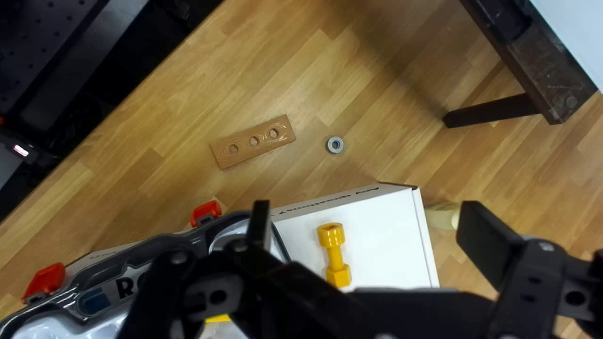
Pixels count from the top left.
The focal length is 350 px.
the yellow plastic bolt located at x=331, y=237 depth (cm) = 37.0
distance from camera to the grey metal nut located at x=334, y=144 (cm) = 50.8
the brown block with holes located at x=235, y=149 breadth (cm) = 4.0
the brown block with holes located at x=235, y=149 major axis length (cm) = 11.3
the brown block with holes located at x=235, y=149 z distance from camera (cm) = 48.0
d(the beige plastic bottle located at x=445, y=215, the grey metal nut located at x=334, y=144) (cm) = 18.4
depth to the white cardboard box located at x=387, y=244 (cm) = 41.2
